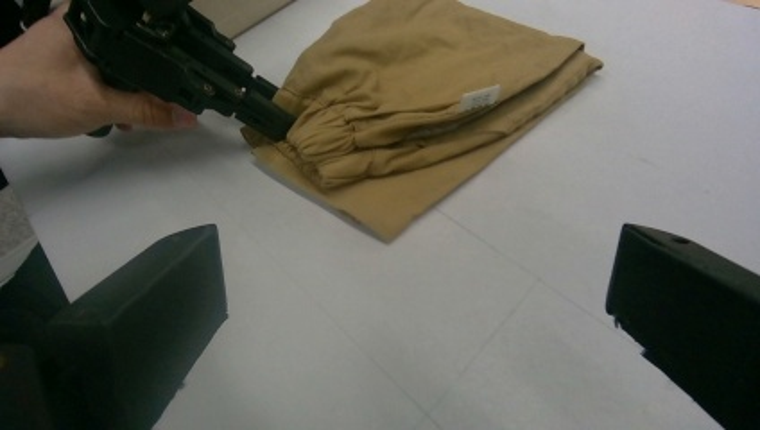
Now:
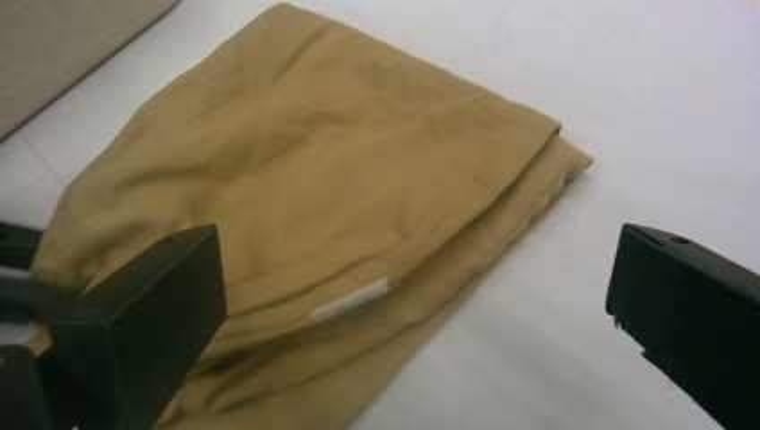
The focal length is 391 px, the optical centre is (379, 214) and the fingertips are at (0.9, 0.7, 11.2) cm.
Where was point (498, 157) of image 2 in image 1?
[548, 56]
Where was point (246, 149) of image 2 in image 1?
[397, 48]
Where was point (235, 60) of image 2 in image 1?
[386, 4]
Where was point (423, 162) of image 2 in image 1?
[501, 63]
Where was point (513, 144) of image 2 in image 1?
[555, 52]
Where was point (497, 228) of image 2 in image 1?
[548, 90]
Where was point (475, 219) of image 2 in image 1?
[537, 82]
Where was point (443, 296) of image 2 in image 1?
[518, 121]
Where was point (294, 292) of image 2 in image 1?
[441, 104]
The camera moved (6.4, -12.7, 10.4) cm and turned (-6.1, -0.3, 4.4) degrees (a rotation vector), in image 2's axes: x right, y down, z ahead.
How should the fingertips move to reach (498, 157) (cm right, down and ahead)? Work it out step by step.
In image 1: (548, 56)
Lens distortion: small
Without the rotation = (548, 56) rotated by (6.1, 0.3, -4.4) degrees = (544, -9)
Disparity in y = -9 - 157 = -166 px
Pixels from centre = -9 - 214 = -223 px
Depth = (focal length × move down - pixels from centre × move ahead) / disparity = (391 × (-12.7) - (-223) × 10.4) / (-166) = (-4965.7 - (-2319.2)) / (-166) = -2646.5 / (-166) = 15.9 cm
Right of the camera = (x - centre x) × depth / focal length = (498 - 379) × 15.9 / 391 = 4.8 cm
Down from the camera = (y - centre y) × depth / focal length = (157 - 214) × 15.9 / 391 = -2.3 cm
Offset = (right, down, depth) - fingertips = (4.8, -2.3, 15.9) - (0.9, 0.7, 11.2) = (3.9, -3.0, 4.7) cm
Is that point where the fingertips would close? no
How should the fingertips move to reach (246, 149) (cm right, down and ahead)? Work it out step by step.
In image 1: (397, 48)
Lens distortion: small
Without the rotation = (397, 48) rotated by (6.1, 0.3, -4.4) degrees = (385, -5)
Disparity in y = -5 - 149 = -154 px
Pixels from centre = -5 - 214 = -219 px
Depth = (focal length × move down - pixels from centre × move ahead) / disparity = (391 × (-12.7) - (-219) × 10.4) / (-154) = (-4965.7 - (-2277.6)) / (-154) = -2688.1 / (-154) = 17.5 cm
Right of the camera = (x - centre x) × depth / focal length = (246 - 379) × 17.5 / 391 = -6.0 cm
Down from the camera = (y - centre y) × depth / focal length = (149 - 214) × 17.5 / 391 = -2.9 cm
Offset = (right, down, depth) - fingertips = (-6.0, -2.9, 17.5) - (0.9, 0.7, 11.2) = (-6.9, -3.6, 6.3) cm
Is that point where the fingertips would close? no
